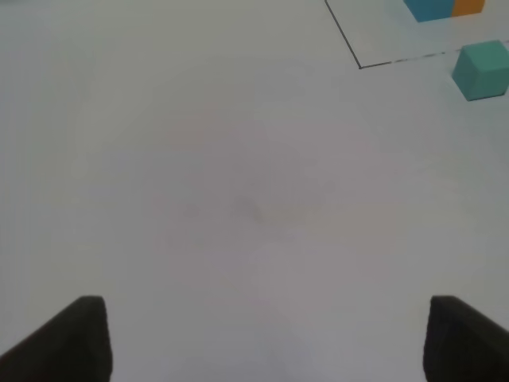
How far is the teal-green cube seen at [481, 72] from where the fingertips are? roughly 0.427 metres
